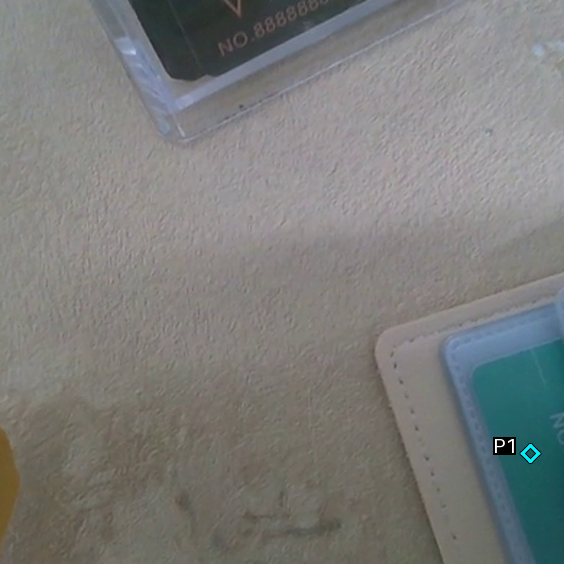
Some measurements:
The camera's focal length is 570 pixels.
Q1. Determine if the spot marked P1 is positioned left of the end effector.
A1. No.

